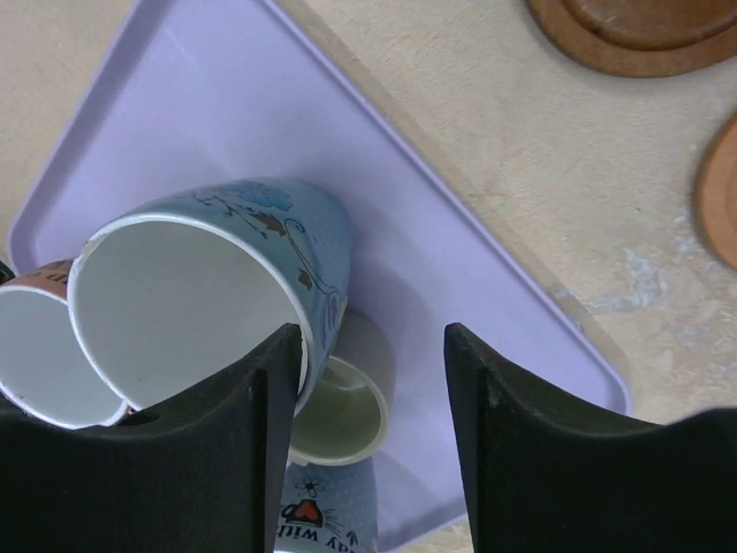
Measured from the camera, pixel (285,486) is 237 millimetres away.
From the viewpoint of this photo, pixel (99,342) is 150 millimetres away.
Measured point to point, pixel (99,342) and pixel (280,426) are 82 millimetres apart.
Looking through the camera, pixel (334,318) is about 149 millimetres away.
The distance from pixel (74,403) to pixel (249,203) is 139 millimetres.
